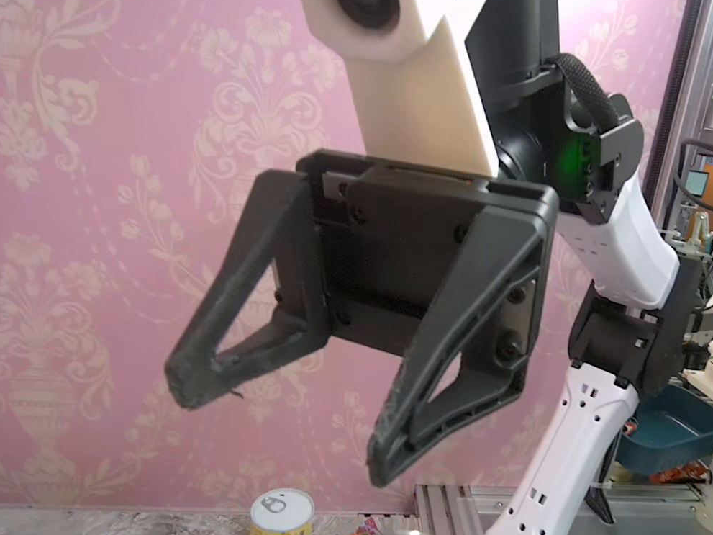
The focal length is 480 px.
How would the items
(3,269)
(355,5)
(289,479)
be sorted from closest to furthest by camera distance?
(355,5)
(3,269)
(289,479)

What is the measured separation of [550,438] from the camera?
0.41 meters

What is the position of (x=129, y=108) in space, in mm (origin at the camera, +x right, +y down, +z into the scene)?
(-259, -170, 649)

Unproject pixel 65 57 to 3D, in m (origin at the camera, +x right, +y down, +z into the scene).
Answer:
(-0.319, -0.216, 0.641)

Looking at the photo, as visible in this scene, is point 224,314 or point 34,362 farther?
point 34,362

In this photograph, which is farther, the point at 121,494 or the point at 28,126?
the point at 121,494

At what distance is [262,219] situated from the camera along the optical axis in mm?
164

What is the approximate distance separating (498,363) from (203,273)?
583mm

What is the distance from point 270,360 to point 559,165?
18.4cm

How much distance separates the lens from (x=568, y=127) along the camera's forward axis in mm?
248

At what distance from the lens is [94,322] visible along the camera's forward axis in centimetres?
70.3

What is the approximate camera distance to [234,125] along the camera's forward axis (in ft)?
2.13

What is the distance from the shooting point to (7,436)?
738 mm

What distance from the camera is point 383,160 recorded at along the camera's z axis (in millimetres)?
186

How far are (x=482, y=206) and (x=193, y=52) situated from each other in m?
0.57

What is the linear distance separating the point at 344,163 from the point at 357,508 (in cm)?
69.4

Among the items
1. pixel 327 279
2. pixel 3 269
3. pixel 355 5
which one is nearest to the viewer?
pixel 355 5

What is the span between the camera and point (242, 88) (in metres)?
0.64

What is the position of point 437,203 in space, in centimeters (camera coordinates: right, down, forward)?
(2.7, -1.9, 15.9)

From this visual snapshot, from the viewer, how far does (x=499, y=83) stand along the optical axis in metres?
0.22

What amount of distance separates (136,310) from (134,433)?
17.2 cm

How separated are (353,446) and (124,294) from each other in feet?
1.21

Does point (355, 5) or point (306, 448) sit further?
point (306, 448)
